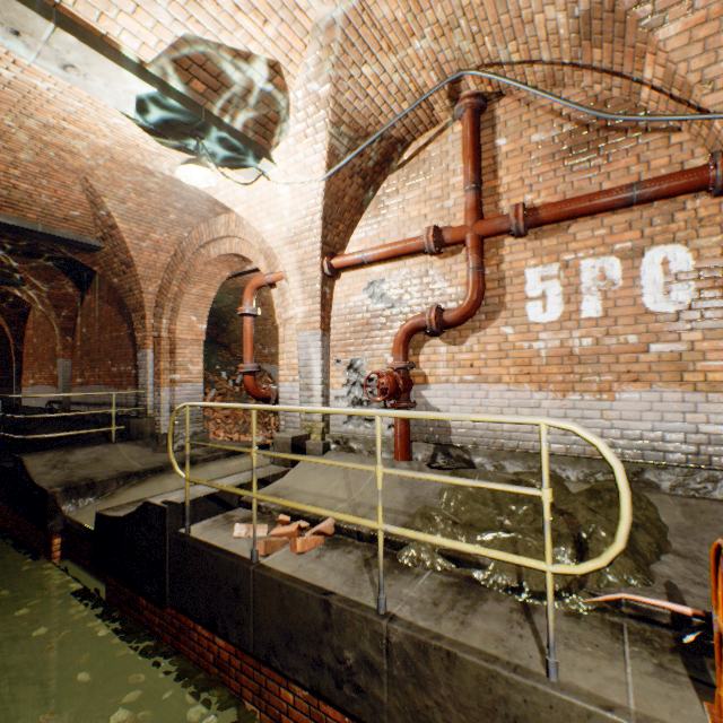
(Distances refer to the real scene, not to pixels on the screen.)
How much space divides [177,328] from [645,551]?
8.39m

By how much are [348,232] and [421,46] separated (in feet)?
7.58

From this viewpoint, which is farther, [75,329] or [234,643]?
[75,329]

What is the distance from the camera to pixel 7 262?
30.4ft

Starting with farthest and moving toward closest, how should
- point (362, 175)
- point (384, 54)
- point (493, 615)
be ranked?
point (362, 175) → point (384, 54) → point (493, 615)

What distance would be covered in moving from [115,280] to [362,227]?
6283 mm

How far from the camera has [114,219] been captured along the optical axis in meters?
6.62

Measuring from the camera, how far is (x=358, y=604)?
2.45 meters

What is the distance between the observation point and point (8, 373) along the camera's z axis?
1341 cm

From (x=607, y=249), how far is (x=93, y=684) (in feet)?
28.1

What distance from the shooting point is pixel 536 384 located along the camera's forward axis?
3.94 m

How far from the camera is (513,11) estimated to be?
10.3ft

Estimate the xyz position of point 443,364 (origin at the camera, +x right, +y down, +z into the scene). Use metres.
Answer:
(1.02, 0.04, 4.52)

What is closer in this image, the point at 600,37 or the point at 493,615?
the point at 493,615

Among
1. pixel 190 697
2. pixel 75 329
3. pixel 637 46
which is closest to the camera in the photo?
pixel 637 46

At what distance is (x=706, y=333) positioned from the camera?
3191 millimetres

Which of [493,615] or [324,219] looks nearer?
[493,615]

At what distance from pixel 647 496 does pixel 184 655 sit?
463 centimetres

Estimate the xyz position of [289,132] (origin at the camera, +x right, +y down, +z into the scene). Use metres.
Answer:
(-0.85, -2.72, 4.29)

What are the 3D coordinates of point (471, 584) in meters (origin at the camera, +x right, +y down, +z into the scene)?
(0.81, 1.65, 2.67)

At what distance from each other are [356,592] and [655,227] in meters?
4.13

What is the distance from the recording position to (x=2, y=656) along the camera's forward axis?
679 cm

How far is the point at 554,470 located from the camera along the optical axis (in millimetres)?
3732
